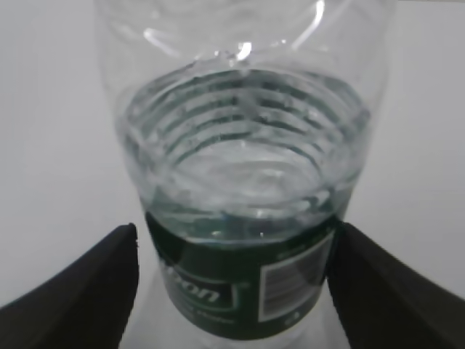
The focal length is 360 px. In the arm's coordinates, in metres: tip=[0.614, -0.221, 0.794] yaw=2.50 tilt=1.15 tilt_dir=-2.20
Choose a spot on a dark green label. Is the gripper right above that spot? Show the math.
Dark green label: at (245, 292)
Where the gripper would land: (231, 283)
Offset right in the image: about 0.003 m
Offset up in the image: about -0.028 m
Image right, in the arm's axes = (cos(yaw), sin(yaw)) = (cos(2.50), sin(2.50)) = (-0.801, 0.598)
Image up, in the arm's axes = (-sin(yaw), cos(yaw)) = (-0.598, -0.801)
Move = offset right * image right + offset up * image up = 0.003 * (-0.801, 0.598) + (-0.028) * (-0.598, -0.801) = (0.014, 0.024) m
Goal = tip + move = (0.614, -0.221) + (0.014, 0.024) = (0.628, -0.197) m
Length of the move = sqrt(0.014^2 + 0.024^2) = 0.028 m
Lined up (within 0.02 m)? 0.028 >= 0.02, so no
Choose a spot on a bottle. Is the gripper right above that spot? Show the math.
Bottle: at (244, 101)
Where the gripper would land: (231, 283)
Offset right in the image: about 0.011 m
Offset up in the image: about 0.134 m
Image right, in the arm's axes = (cos(yaw), sin(yaw)) = (cos(2.50), sin(2.50)) = (-0.801, 0.598)
Image up, in the arm's axes = (-sin(yaw), cos(yaw)) = (-0.598, -0.801)
Move = offset right * image right + offset up * image up = 0.011 * (-0.801, 0.598) + 0.134 * (-0.598, -0.801) = (-0.089, -0.101) m
Goal = tip + move = (0.614, -0.221) + (-0.089, -0.101) = (0.525, -0.322) m
Length of the move = sqrt((-0.089)^2 + (-0.101)^2) = 0.135 m
Lined up (within 0.02 m)? 0.135 >= 0.02, so no
